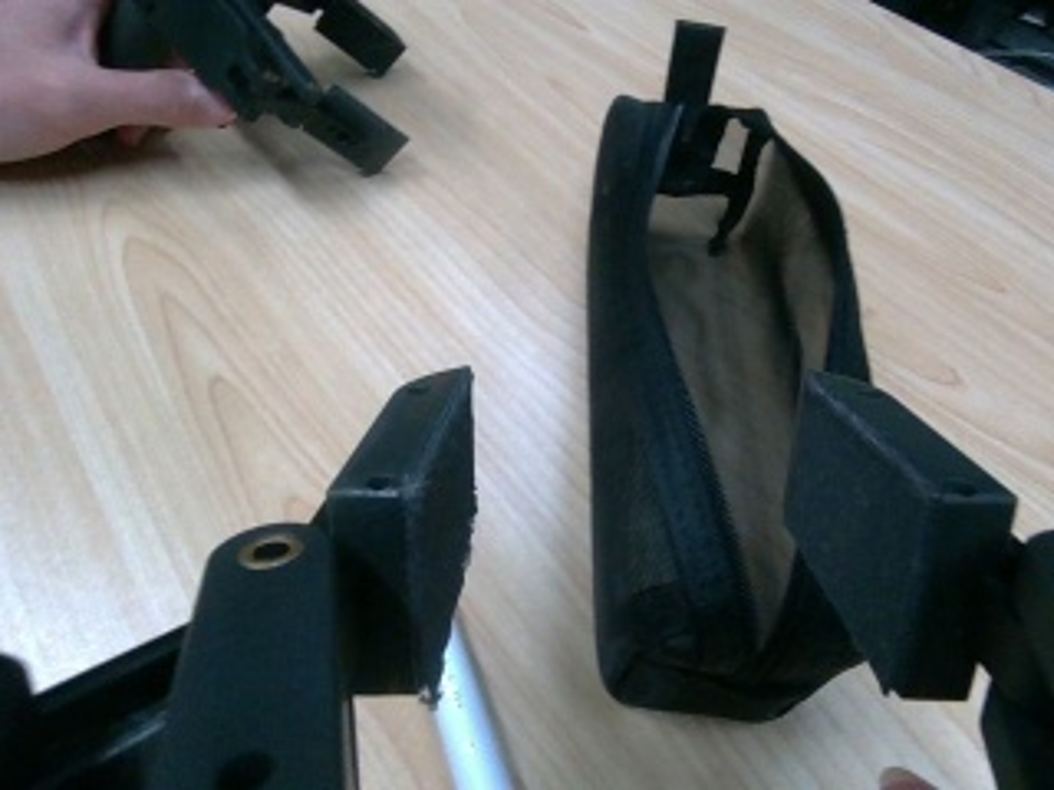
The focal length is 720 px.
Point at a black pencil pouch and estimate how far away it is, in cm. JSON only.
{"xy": [719, 274], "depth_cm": 29.9}
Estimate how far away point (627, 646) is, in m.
0.157
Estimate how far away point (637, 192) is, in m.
0.202
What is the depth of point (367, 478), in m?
0.074
